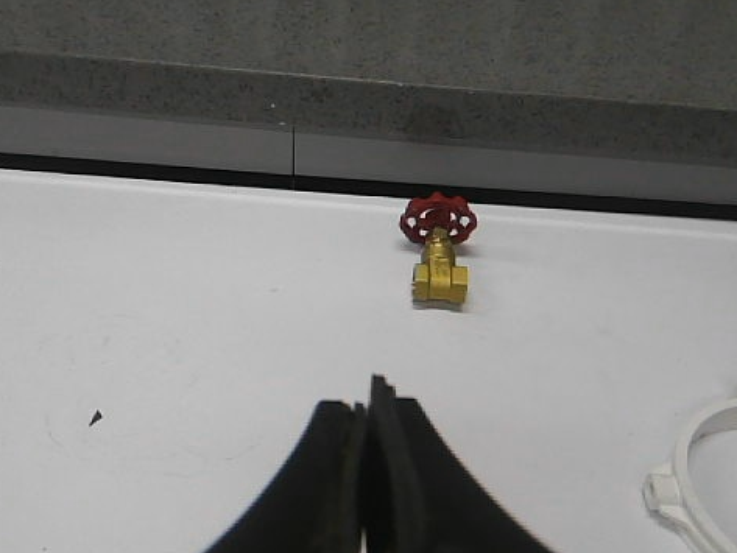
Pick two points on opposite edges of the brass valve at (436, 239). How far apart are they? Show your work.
Physical size ≈ 7.3 cm
Edge pixels: (431, 299), (440, 194)
Size in pixels = √((440 - 431)² + (299 - 194)²) = 105 px
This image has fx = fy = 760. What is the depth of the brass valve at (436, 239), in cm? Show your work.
Depth = focal length · physical size / size in pixels = 760 · 7.3 / 105 = 52.8 cm
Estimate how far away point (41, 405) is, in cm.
41.3
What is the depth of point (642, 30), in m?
0.61
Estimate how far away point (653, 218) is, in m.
0.58
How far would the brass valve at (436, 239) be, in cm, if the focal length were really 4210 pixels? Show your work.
Depth = focal length · physical size / size in pixels = 4210 · 7.3 / 105 = 292.7 cm
